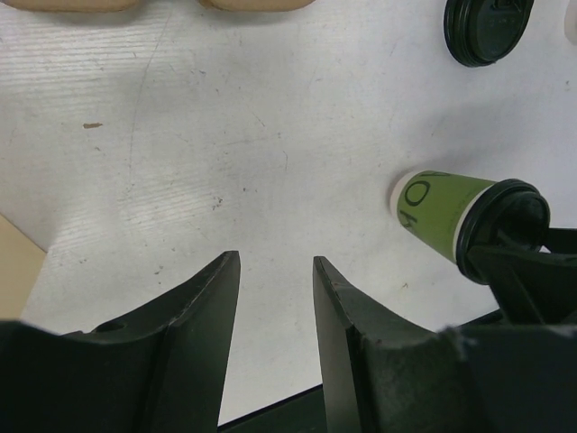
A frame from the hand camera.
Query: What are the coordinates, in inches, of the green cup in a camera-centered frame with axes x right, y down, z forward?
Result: 5.2, -0.3, 10.9
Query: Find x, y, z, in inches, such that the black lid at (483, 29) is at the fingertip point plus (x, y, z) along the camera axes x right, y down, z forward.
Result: 7.4, -7.7, 7.0
